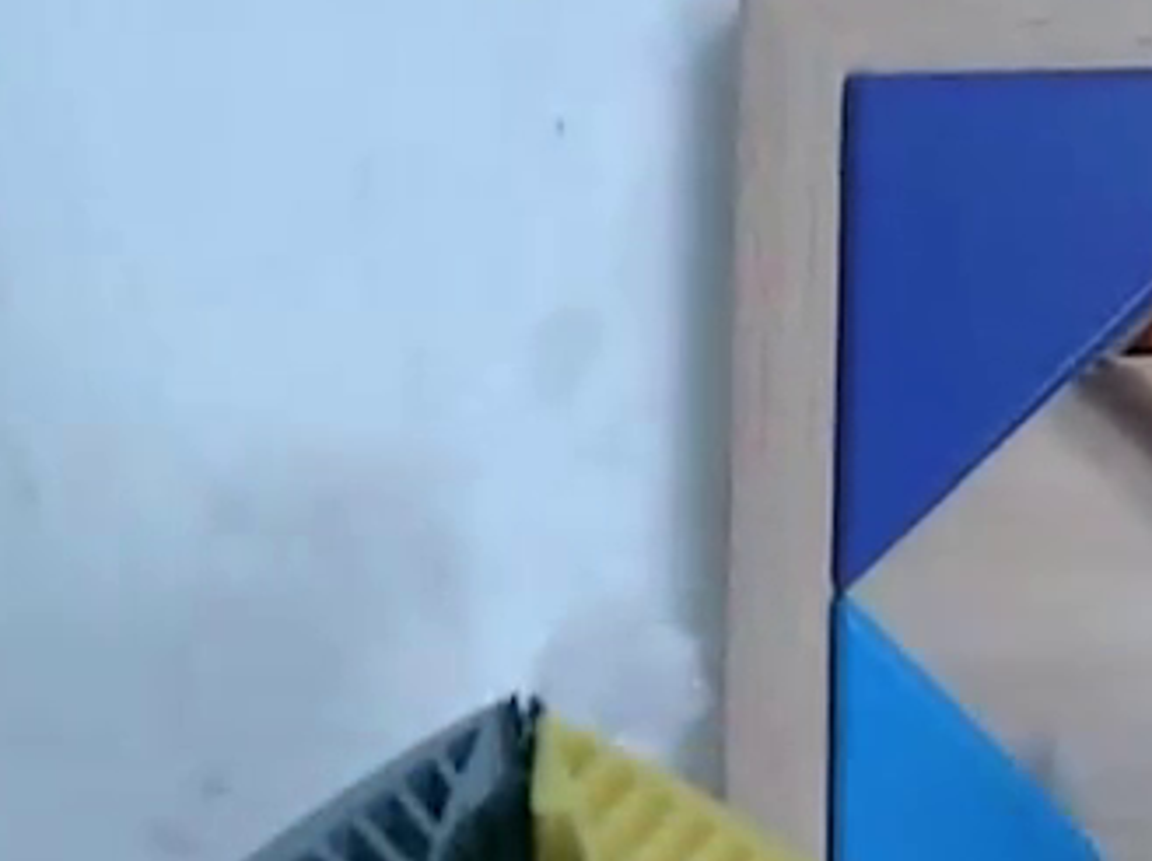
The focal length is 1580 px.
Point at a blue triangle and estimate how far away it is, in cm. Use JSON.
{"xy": [1024, 208], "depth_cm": 14.4}
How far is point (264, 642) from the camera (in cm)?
16.0
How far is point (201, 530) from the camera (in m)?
0.161
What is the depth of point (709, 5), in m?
0.156
